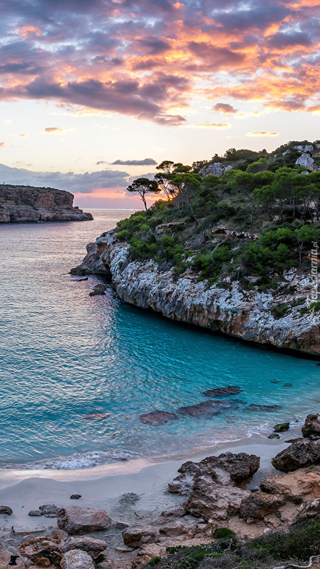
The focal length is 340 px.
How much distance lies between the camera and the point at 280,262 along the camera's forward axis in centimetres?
3419

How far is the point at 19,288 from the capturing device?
166 ft

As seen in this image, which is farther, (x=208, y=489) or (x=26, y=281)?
(x=26, y=281)

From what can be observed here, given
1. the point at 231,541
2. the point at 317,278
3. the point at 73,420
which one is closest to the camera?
the point at 231,541

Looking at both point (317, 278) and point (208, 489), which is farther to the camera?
point (317, 278)

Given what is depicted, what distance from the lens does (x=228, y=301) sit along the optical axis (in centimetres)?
3419

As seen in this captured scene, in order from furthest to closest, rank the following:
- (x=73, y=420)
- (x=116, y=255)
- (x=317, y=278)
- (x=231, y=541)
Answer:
1. (x=116, y=255)
2. (x=317, y=278)
3. (x=73, y=420)
4. (x=231, y=541)

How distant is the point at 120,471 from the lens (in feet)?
53.8

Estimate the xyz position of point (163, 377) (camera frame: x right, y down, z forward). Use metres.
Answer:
(0.26, 7.16, 26.53)

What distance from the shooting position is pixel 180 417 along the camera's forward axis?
2119cm

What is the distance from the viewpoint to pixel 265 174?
4225 centimetres

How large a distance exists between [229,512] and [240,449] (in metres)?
5.81

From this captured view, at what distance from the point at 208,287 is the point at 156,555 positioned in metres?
27.8

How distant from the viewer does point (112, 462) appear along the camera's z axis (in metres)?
17.1

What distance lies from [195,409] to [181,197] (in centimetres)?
4448

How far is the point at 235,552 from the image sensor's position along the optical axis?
9.27m

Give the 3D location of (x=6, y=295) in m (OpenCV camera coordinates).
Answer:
(-20.87, 1.46, 46.69)

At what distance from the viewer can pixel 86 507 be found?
13.8 m

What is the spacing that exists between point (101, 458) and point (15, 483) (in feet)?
13.4

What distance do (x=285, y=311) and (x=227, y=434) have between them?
15150mm

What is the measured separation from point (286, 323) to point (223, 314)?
622 centimetres

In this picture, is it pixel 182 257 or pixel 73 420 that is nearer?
pixel 73 420

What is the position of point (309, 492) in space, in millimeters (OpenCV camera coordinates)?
(5300, 7349, 12188)
